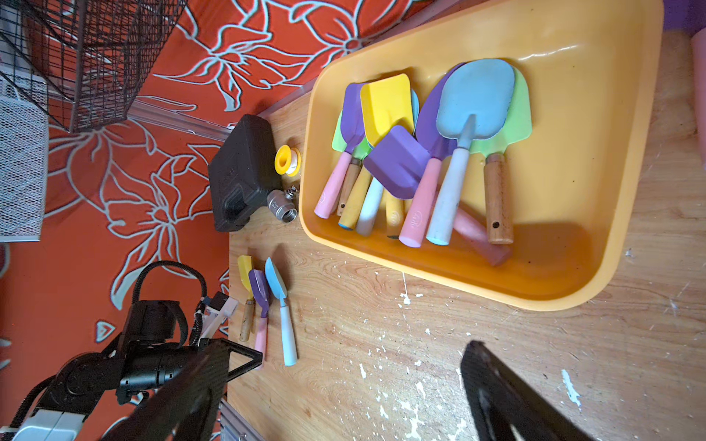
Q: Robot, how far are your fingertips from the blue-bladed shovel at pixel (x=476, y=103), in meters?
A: about 0.285 metres
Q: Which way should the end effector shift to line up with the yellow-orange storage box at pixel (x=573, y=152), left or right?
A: right
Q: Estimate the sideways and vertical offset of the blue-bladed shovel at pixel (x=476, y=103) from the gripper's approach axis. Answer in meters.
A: 0.143 metres right and 0.069 metres up
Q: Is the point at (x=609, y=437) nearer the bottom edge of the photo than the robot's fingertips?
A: yes
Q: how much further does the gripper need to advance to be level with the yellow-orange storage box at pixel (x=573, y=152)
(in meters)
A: about 0.175 metres
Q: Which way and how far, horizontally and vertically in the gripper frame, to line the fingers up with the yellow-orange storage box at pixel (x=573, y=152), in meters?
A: 0.216 metres right and 0.032 metres up
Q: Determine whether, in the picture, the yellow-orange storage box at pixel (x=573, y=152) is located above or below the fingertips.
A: above
